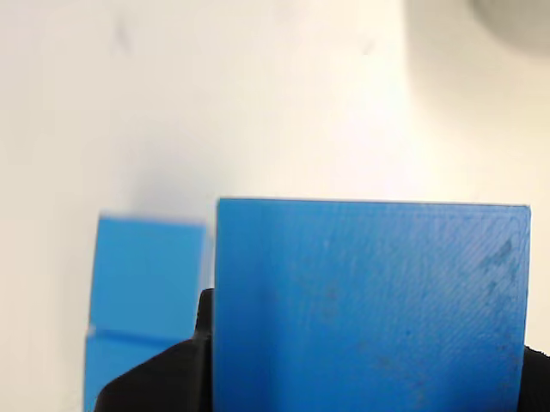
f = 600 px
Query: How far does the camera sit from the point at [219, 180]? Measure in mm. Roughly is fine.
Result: 300 mm
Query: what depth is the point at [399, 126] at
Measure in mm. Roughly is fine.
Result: 306 mm
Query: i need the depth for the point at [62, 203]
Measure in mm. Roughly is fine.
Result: 295 mm
